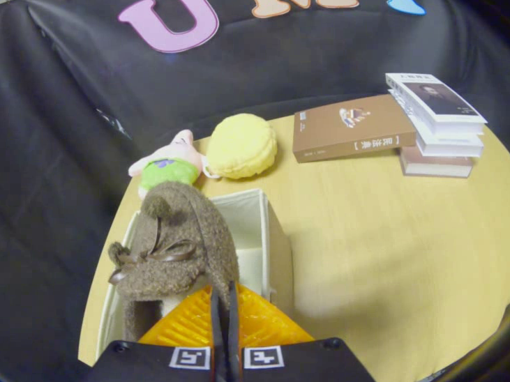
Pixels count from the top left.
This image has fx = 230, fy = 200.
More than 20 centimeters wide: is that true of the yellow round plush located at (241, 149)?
no
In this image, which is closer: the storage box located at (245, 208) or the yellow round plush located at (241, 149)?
the storage box
